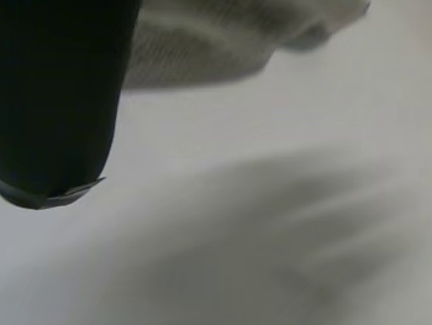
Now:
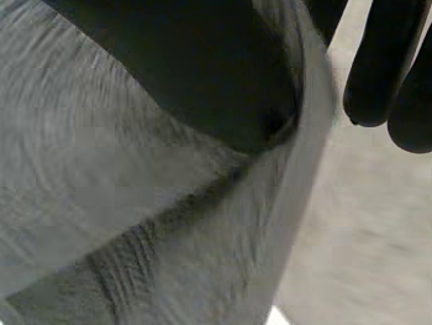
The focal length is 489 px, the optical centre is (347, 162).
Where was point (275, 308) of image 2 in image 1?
out of view
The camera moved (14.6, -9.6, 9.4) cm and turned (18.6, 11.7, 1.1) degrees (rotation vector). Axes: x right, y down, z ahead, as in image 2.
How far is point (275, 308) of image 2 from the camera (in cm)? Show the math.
Match in image 1: out of view, so can't triangulate
Depth ≈ 60.8 cm
